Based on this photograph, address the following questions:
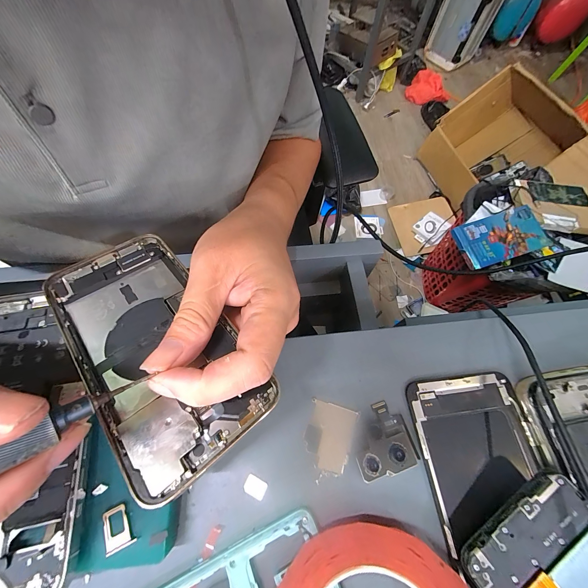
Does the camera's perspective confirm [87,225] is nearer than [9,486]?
No

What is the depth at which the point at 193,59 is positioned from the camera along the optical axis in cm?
16.9

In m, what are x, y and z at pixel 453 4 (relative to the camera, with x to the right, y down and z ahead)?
(0.847, -1.539, 1.383)

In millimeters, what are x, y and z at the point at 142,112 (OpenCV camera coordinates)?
(-102, -123, 176)

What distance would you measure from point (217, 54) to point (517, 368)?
11.78 inches

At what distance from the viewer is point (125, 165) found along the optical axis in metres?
0.193

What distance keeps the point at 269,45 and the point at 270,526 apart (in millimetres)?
316

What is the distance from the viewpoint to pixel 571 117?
0.896m

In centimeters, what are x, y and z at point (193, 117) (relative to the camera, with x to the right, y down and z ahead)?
(-7.4, -13.0, 19.3)

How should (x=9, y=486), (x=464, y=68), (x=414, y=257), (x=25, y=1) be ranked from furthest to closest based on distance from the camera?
(x=464, y=68), (x=414, y=257), (x=25, y=1), (x=9, y=486)

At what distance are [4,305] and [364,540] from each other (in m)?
0.261

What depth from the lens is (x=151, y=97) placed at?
173 mm

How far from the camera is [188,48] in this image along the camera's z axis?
6.44 inches

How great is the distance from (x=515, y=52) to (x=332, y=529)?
9.159 feet

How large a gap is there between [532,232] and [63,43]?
2.775ft

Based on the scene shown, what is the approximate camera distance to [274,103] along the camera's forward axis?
0.227 meters

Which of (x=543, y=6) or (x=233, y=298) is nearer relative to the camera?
(x=233, y=298)

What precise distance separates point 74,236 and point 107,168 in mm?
86

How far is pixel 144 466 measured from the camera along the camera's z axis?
0.385ft

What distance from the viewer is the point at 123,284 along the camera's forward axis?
0.178m

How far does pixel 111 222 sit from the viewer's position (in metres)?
0.236

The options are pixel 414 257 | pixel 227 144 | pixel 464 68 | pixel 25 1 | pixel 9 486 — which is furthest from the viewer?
pixel 464 68
